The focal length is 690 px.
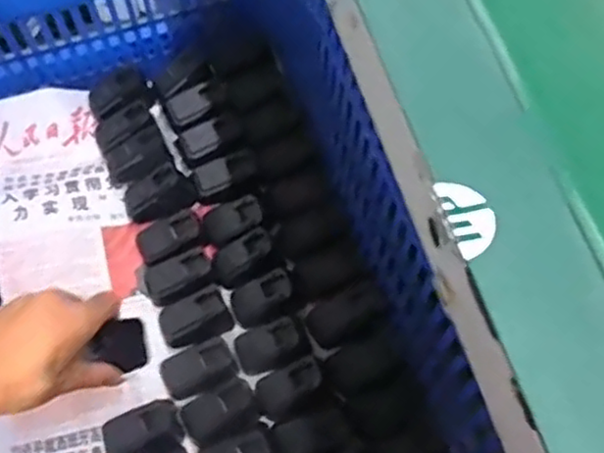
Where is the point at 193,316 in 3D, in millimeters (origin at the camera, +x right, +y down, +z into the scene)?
(-103, 85, 648)

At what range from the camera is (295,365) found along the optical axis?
24.40 inches

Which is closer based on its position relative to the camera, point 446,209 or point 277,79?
point 446,209

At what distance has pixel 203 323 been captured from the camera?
2.126ft

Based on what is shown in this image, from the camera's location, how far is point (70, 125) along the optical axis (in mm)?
749

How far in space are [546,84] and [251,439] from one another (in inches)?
37.94

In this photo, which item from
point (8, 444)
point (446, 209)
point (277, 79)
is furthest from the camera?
point (277, 79)

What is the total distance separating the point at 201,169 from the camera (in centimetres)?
70.7

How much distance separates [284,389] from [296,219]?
182 mm

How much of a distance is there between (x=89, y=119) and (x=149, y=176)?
0.126 m

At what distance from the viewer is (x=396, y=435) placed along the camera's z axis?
0.604m

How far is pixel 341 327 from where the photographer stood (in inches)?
25.62

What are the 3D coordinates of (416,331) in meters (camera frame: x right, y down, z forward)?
(0.096, 0.089, 0.588)

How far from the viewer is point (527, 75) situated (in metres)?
1.313

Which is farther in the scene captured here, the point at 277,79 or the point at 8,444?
the point at 277,79

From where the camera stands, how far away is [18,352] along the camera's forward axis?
1.519 ft

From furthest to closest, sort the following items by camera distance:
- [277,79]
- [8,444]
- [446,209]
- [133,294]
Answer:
[277,79] → [133,294] → [8,444] → [446,209]

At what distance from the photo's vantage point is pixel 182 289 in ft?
2.149

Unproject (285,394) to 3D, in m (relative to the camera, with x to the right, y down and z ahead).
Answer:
(-0.015, 0.151, 0.616)

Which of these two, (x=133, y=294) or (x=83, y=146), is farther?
(x=83, y=146)

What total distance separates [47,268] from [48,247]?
2.1 cm

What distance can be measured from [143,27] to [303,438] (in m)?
0.518

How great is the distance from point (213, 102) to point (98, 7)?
0.185 metres
